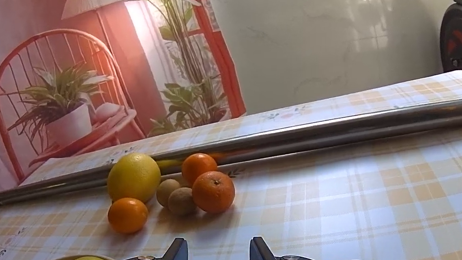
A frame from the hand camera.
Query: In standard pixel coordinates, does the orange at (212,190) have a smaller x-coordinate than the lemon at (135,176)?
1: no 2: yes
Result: 1: no
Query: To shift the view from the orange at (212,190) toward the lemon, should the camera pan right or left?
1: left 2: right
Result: 1: left
